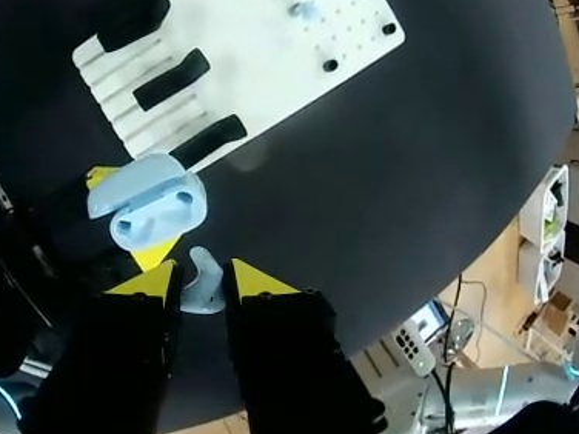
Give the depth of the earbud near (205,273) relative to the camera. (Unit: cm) Estimated at 10.4 cm.
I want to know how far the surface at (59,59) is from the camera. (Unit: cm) Looks like 21.5 cm.
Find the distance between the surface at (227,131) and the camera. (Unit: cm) It's 24.2 cm away.
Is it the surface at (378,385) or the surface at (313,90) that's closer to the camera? The surface at (313,90).
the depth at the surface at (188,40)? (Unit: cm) Around 23.9 cm.
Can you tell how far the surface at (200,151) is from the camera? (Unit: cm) Estimated at 25.4 cm.
